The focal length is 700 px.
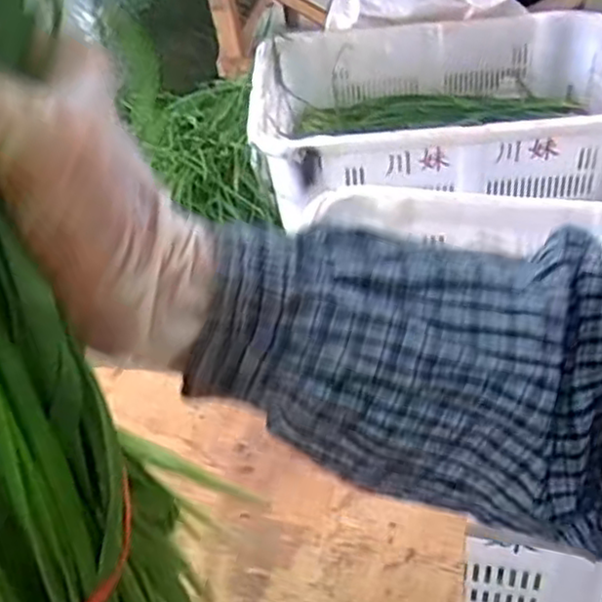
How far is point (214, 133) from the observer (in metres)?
1.533

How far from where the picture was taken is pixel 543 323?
0.225 metres

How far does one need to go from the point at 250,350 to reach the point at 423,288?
0.196ft

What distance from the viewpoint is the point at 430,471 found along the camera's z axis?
9.97 inches

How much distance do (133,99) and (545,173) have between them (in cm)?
121.3

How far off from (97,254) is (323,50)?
4.282 feet

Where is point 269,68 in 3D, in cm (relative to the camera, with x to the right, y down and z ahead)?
(-5.9, -44.9, 135.4)

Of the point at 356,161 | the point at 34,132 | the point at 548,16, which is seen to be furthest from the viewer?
the point at 548,16

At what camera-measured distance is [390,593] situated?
35.5 centimetres

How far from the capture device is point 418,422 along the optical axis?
23.8 centimetres

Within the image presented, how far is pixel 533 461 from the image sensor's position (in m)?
0.234

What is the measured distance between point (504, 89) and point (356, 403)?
1.377m

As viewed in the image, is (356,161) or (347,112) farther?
(347,112)

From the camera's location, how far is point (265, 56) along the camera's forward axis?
135.8 cm

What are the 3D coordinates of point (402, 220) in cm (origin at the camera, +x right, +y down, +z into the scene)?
(13.1, -10.3, 89.5)

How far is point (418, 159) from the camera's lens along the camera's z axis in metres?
1.073

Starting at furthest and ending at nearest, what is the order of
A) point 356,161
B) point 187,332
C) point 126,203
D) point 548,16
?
point 548,16 → point 356,161 → point 187,332 → point 126,203

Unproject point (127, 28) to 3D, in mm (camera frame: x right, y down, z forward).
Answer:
(-451, -712, 1863)

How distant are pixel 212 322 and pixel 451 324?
0.251ft

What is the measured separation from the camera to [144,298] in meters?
0.202

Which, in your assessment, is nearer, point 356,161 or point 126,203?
point 126,203

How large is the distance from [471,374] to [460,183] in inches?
37.35

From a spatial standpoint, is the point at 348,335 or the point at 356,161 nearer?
the point at 348,335
